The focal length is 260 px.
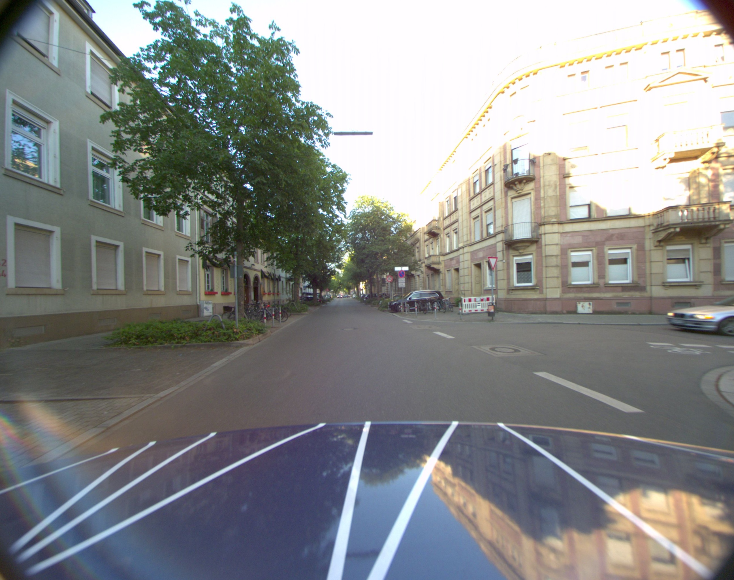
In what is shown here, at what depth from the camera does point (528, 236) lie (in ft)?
49.4

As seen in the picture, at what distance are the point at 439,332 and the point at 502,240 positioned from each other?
9.38 meters

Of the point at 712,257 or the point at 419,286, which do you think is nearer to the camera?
the point at 712,257

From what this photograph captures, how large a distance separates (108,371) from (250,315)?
8307 millimetres

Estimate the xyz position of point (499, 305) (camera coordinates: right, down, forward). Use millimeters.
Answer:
(8404, 819, 16537)

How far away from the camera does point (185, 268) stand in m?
16.1

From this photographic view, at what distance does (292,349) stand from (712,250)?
19921mm

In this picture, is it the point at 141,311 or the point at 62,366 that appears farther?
the point at 141,311

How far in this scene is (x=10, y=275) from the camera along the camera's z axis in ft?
24.6

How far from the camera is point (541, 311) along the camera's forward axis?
47.7 feet

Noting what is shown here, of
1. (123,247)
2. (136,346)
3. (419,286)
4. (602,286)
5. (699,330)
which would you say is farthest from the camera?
(419,286)

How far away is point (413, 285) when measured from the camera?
37478 millimetres

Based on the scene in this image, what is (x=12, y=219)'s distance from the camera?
7590 mm

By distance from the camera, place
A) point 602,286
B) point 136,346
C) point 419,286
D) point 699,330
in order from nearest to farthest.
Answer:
point 136,346
point 699,330
point 602,286
point 419,286

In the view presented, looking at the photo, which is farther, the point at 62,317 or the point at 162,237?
the point at 162,237

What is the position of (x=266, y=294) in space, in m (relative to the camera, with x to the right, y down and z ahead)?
(-12.74, 0.20, 32.12)

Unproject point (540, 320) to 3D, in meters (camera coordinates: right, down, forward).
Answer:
(8.94, 1.43, 13.38)

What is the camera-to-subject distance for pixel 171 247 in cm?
1459

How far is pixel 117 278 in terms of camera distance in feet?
36.6

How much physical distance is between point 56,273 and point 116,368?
5.72m

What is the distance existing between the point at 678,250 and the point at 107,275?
26546 mm

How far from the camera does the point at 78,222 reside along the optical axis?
9.47 meters

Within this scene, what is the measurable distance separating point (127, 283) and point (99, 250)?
5.68 feet
